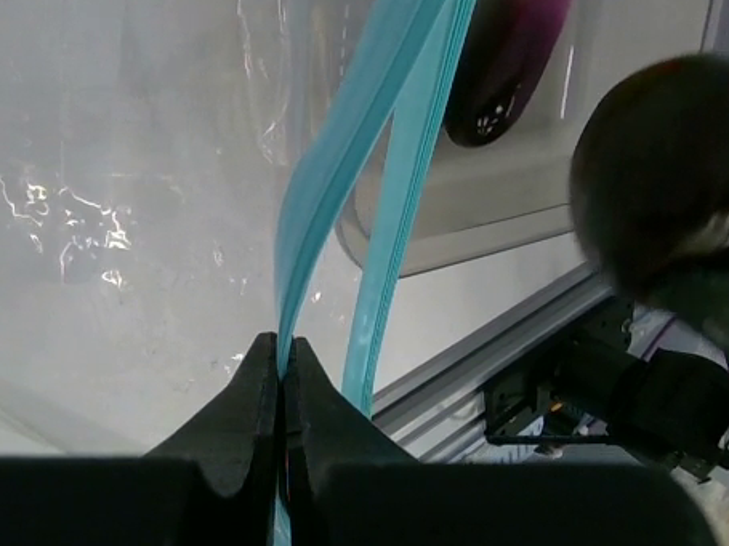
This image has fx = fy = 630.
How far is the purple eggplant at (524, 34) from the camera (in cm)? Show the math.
True size ≈ 3.3 cm
Edge pixels: (505, 25), (553, 48)
Apparent size = sqrt((553 - 505)^2 + (48 - 25)^2) = 53 px
Distance from the camera = focal length * true size / apparent size = 630 * 3.3 / 53 = 39.2 cm
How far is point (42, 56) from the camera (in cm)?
26.8
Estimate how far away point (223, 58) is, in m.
0.312
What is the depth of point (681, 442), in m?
0.446
